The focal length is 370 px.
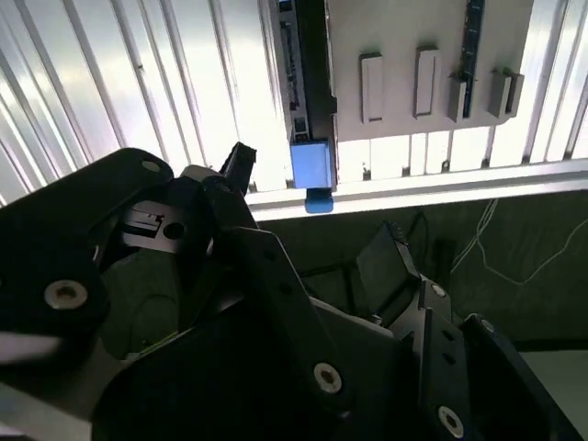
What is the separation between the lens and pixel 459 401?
7.6 cm

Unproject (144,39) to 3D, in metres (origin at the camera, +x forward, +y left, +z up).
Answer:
(0.310, 0.127, 0.154)

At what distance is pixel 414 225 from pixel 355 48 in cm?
118.7

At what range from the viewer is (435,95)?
31.3cm

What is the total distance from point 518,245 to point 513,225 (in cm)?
11.2

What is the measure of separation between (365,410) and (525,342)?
214.0 cm

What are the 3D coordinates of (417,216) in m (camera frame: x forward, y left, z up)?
(1.376, -0.473, 0.005)

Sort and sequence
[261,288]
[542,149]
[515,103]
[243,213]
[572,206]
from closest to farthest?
[261,288] → [243,213] → [515,103] → [542,149] → [572,206]

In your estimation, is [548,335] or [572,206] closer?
[572,206]

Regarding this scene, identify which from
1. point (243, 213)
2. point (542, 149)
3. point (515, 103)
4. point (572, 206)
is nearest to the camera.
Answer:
point (243, 213)

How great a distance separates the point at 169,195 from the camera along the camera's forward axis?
103mm

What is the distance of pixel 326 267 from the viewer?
58.48 inches

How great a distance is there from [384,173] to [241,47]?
0.598 feet

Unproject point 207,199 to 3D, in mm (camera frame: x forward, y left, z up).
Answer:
(106, 25, 5)

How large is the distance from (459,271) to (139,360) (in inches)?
64.86

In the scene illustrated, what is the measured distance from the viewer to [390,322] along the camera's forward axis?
12.3 centimetres

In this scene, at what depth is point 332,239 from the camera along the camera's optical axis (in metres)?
1.429

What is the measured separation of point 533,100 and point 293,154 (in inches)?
10.65

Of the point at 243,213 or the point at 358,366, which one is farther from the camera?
the point at 243,213

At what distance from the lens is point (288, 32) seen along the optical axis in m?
0.166

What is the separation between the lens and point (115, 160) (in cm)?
9.5

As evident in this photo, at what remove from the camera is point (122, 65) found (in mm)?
322

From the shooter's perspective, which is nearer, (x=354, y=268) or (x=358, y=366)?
(x=358, y=366)
